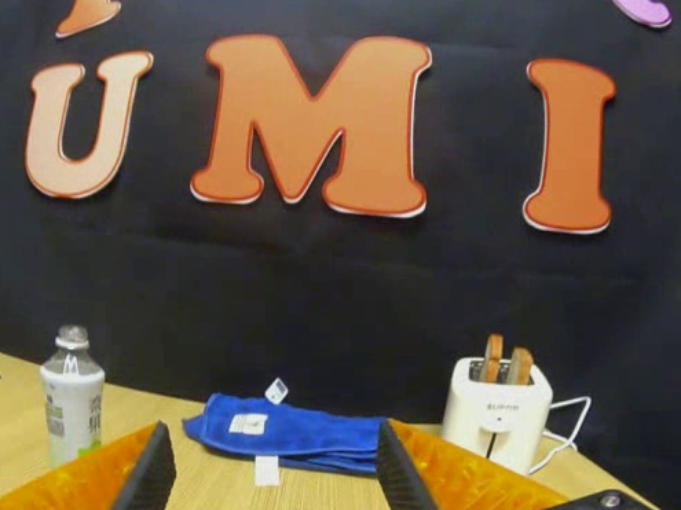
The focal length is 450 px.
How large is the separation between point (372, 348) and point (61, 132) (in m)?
0.73

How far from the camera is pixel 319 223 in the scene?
25.96 inches

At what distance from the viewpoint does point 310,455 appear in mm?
540

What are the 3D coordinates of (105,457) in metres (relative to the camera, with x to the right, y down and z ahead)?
(-0.070, 0.074, 0.110)

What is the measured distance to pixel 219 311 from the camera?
0.69 m

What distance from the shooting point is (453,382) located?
1.678ft

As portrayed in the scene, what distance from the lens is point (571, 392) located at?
2.063ft

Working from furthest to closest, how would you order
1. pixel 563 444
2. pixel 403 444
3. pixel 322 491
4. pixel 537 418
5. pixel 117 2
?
pixel 117 2 → pixel 563 444 → pixel 322 491 → pixel 537 418 → pixel 403 444

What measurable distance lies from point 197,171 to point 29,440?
1.763ft

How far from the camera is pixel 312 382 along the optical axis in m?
0.69

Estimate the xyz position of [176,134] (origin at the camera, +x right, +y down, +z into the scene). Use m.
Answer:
(-0.269, -0.230, 0.669)

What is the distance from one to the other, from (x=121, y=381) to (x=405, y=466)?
74.6 centimetres

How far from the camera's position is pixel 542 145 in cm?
60.2

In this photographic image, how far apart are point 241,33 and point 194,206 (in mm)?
363

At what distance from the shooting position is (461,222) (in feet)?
2.08

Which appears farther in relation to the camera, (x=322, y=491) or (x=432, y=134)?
(x=432, y=134)

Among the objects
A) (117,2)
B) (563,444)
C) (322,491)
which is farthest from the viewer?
(117,2)

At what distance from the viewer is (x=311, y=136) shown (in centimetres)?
64.7

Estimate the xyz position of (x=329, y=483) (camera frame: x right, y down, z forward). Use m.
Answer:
(-0.002, 0.333, 0.496)

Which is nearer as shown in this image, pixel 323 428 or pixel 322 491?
pixel 322 491

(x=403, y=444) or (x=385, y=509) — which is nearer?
(x=403, y=444)

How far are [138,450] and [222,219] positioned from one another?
582 mm

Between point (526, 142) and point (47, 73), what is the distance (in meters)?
0.93
